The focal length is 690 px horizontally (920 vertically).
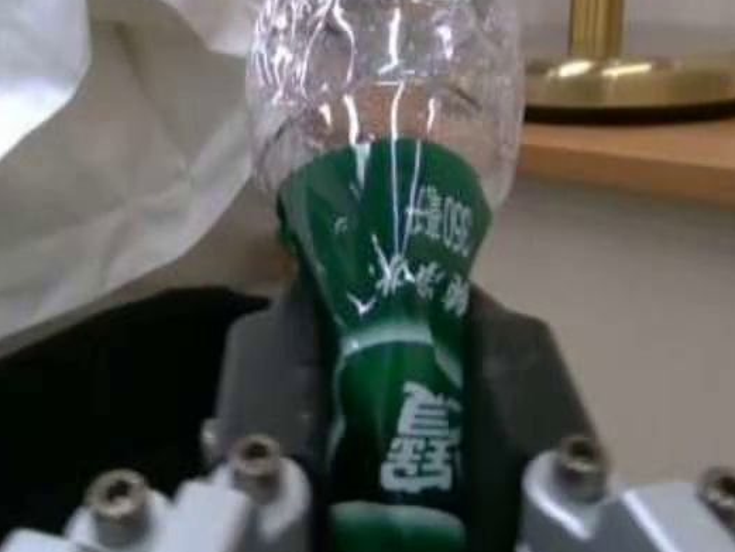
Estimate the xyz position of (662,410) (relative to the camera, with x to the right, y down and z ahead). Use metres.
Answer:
(0.143, 0.050, 0.346)

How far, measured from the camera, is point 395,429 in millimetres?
99

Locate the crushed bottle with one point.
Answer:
(392, 273)

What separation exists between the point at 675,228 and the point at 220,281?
363 mm

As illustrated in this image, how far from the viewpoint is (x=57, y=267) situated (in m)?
0.397

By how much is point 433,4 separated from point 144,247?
14.18 inches

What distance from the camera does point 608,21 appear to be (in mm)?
471

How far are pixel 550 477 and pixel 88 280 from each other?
0.384m

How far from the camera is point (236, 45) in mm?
415

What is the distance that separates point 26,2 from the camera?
0.329 m

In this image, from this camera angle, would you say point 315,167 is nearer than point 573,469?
No

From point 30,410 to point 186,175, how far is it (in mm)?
181

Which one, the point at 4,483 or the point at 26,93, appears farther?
the point at 4,483

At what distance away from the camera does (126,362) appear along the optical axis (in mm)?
530

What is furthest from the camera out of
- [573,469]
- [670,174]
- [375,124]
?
[670,174]

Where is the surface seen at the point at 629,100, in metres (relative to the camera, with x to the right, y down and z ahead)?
(0.138, -0.069, 0.381)

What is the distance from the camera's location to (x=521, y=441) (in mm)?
89

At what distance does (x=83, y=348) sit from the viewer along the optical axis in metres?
0.502
